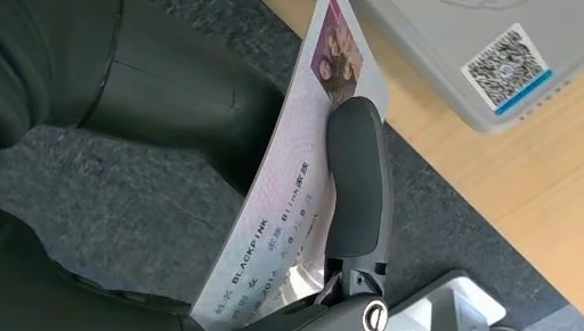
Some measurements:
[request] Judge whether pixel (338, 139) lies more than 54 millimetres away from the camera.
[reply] Yes
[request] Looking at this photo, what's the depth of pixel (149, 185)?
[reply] 1116 millimetres
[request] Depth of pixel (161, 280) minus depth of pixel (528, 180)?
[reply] 1059 millimetres
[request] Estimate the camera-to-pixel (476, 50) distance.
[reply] 154 millimetres
